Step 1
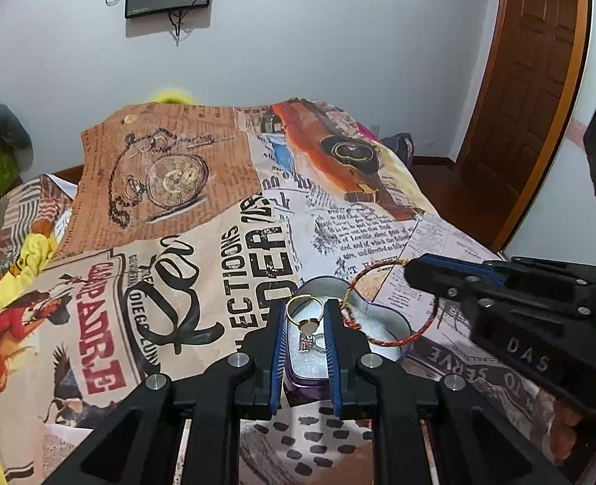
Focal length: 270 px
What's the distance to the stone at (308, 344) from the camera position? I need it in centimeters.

18.4 centimetres

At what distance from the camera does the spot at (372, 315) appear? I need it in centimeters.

21.3 centimetres

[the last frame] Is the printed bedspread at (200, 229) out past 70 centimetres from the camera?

no

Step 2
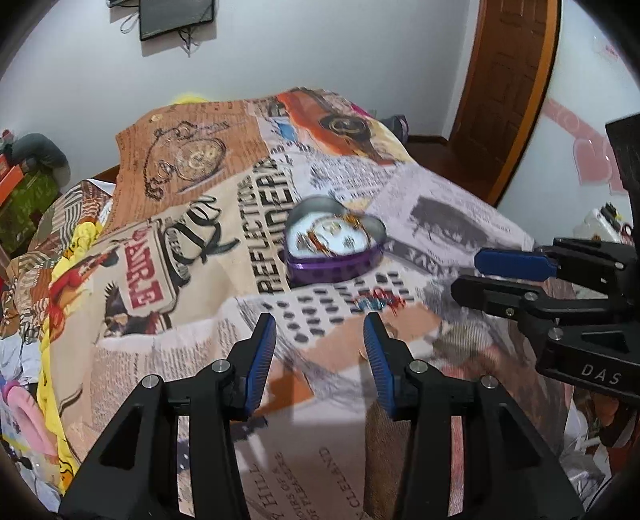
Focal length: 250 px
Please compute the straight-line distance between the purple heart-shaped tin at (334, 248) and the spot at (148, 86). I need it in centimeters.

142.5 centimetres

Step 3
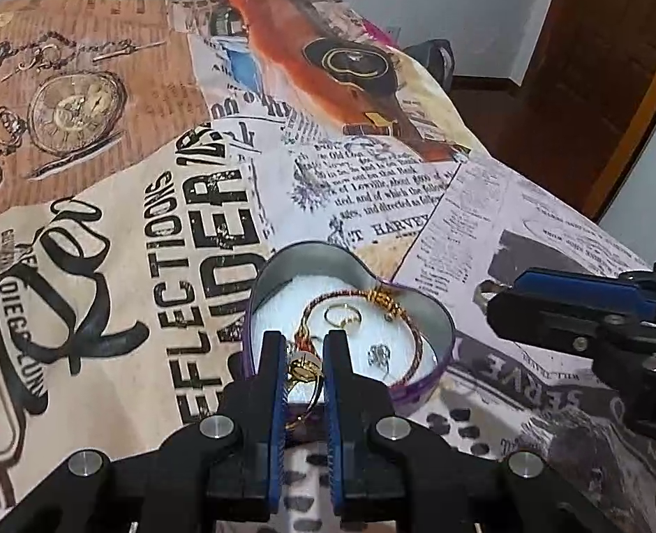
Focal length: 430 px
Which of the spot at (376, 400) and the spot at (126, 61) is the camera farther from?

the spot at (126, 61)

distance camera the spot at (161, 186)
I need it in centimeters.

27.5 centimetres

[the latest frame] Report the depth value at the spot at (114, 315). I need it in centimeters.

20.3 centimetres

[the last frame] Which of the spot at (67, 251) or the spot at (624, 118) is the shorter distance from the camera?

the spot at (67, 251)

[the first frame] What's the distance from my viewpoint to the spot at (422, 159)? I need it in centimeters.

190.4 centimetres

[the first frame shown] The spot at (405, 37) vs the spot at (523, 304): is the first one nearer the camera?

no

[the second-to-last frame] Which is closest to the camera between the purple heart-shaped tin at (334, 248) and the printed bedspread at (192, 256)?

the purple heart-shaped tin

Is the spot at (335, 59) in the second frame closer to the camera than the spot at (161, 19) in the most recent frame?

no

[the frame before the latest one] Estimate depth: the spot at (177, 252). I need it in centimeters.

25.6 centimetres

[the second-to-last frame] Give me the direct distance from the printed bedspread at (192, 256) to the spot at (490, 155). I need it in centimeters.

209.1 centimetres

